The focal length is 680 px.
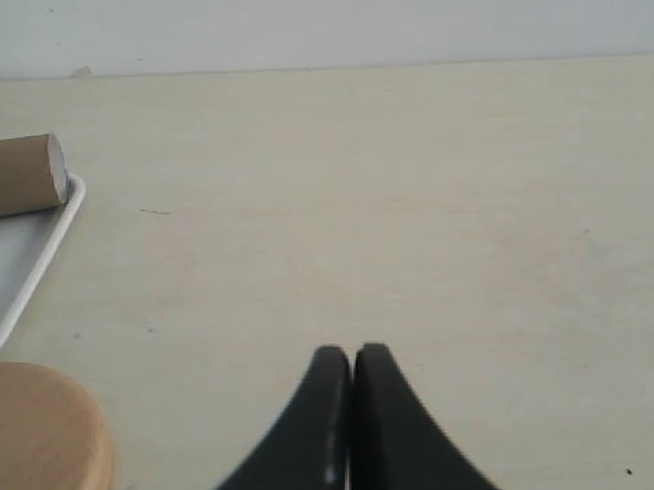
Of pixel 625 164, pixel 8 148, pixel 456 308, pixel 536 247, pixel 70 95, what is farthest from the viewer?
pixel 70 95

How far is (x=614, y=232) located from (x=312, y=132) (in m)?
0.247

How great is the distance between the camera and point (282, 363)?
351 millimetres

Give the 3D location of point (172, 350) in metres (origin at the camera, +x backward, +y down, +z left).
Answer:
(-0.362, 0.055, 0.080)

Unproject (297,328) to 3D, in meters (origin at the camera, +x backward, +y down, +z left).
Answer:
(-0.370, 0.045, 0.016)

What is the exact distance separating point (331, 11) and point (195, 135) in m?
0.177

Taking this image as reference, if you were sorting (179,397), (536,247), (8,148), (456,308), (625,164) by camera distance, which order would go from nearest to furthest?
(179,397) < (456,308) < (536,247) < (8,148) < (625,164)

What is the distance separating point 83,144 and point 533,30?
0.418 m

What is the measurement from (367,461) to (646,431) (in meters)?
0.263

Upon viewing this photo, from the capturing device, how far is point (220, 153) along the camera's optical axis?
531mm

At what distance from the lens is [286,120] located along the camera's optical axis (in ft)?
1.873

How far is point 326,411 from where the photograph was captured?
9.3cm

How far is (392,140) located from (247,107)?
14.0cm

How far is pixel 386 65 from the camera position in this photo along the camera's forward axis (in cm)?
65.2

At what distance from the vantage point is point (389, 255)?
1.366ft

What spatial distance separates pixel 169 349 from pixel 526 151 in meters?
0.305

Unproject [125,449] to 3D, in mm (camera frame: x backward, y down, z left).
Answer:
(-316, 92, 90)

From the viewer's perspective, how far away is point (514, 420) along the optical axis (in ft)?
1.031

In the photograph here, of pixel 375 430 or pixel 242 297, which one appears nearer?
pixel 375 430

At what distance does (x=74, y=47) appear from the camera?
25.20 inches

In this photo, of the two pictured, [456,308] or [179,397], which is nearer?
[179,397]

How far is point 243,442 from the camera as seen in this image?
1.031 feet

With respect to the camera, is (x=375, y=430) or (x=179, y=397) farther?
(x=179, y=397)
